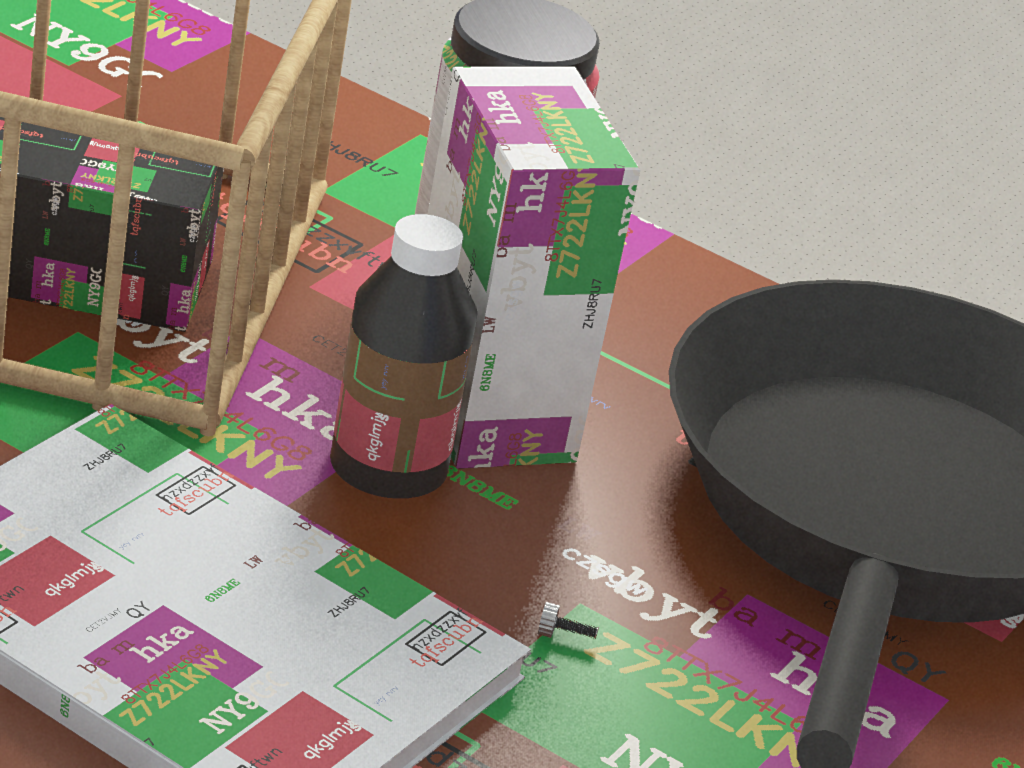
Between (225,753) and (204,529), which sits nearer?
(225,753)

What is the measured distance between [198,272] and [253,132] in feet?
0.51

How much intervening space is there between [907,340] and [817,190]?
1.59 meters

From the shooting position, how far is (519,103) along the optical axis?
1301 mm

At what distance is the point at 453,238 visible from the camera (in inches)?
49.79

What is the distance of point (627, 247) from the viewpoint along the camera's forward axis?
153.2cm

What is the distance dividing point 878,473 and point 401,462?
0.24 m

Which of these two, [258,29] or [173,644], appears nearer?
[173,644]

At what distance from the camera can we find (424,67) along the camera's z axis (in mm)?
3117

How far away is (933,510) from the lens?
4.490ft

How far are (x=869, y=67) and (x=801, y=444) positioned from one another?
1.96m

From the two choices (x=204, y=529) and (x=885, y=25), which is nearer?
(x=204, y=529)

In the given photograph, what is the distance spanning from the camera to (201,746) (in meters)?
1.13

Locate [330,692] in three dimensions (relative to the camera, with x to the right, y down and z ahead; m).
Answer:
(-0.074, 0.125, 1.169)

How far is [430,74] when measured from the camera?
310.6cm

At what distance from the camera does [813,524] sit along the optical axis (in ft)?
4.41

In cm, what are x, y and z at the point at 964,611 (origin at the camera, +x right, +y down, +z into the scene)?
(20.3, 10.2, 129.4)
